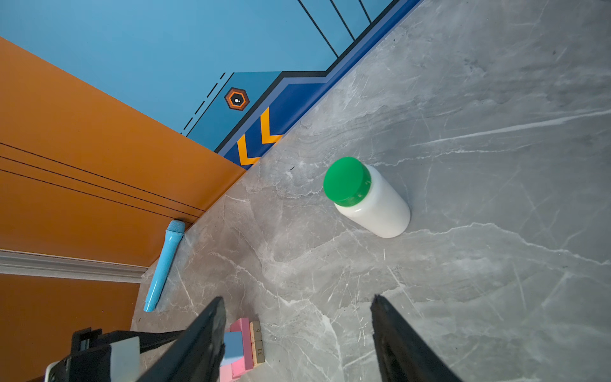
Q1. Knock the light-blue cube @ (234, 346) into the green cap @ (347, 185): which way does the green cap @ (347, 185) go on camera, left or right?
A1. right

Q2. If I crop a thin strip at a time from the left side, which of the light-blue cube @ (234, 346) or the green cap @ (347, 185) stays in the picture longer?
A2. the green cap

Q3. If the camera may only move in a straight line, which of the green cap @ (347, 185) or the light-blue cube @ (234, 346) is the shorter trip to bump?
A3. the green cap

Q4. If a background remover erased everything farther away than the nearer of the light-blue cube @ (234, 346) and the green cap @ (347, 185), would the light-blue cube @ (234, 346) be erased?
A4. yes

